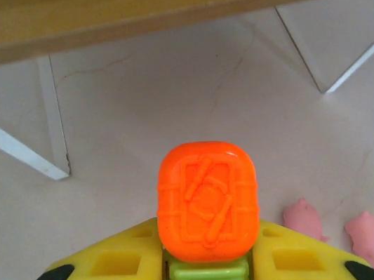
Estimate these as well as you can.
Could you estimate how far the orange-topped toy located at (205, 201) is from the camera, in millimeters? About 64 mm
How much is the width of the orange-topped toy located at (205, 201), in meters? About 0.024 m
